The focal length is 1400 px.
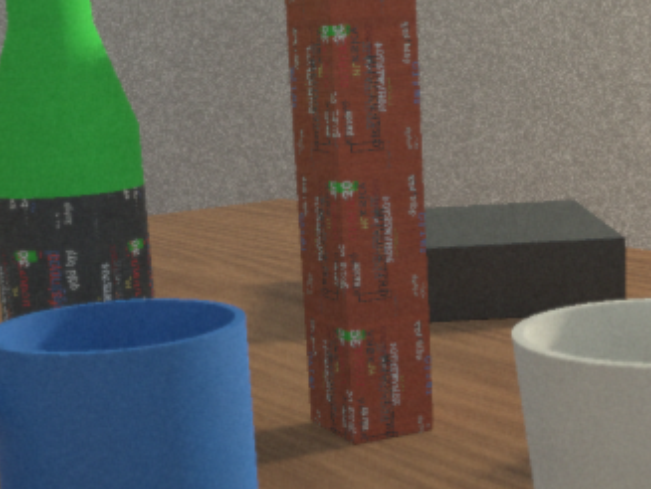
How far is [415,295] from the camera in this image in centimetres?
58.2

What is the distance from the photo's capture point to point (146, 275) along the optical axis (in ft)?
1.793

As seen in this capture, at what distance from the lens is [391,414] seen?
0.584 m

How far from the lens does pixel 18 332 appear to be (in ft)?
1.425

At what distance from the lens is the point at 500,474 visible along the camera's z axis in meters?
0.530

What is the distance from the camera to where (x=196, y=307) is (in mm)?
447

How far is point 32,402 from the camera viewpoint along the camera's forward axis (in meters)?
0.388
